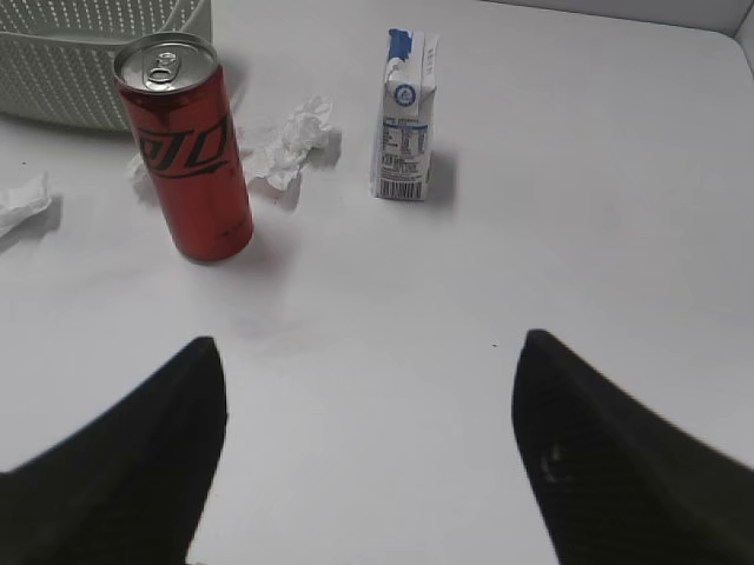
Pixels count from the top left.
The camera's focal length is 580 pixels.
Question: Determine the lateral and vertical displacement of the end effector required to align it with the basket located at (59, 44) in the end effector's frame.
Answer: left by 20.6 cm / up by 4.4 cm

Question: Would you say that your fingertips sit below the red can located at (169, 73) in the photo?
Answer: yes

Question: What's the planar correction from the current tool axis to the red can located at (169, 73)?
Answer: left by 10.0 cm / up by 3.8 cm

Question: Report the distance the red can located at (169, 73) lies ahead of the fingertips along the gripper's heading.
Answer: 21.3 cm

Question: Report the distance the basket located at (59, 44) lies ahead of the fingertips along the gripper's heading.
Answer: 32.5 cm

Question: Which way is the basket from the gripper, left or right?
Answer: left

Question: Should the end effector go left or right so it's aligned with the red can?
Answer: left

